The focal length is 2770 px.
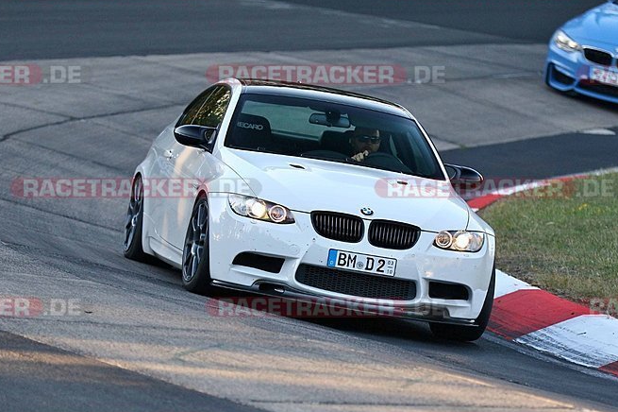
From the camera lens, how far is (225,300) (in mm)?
18315

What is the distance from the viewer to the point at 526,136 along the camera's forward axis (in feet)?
120

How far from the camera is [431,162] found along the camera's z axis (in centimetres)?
2026

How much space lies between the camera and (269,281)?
1731cm

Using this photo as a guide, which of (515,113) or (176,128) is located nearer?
(176,128)

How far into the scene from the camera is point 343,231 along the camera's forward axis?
17.4 meters

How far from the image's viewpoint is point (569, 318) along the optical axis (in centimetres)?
2028

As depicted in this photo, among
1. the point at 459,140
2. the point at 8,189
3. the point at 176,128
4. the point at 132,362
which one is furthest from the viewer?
the point at 459,140

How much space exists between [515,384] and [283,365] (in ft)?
6.27

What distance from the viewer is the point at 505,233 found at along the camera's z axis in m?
25.3

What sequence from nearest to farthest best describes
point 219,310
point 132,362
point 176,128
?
point 132,362 → point 219,310 → point 176,128

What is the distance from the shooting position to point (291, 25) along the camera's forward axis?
47.5 m

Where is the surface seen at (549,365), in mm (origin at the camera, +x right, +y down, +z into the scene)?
(1572, 1039, 18113)

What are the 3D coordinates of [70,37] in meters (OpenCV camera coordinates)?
(-3.56, -2.51, 41.40)

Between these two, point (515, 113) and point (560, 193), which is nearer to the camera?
point (560, 193)

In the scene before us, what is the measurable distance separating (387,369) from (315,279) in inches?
115

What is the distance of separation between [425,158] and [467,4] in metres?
37.9

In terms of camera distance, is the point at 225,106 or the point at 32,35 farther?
the point at 32,35

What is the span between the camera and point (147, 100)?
35298 millimetres

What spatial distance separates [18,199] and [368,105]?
5.00 meters

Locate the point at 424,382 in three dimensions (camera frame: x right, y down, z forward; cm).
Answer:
(58, 89, 1401)

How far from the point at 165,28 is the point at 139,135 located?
13175mm

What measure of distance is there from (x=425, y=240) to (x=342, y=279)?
651mm
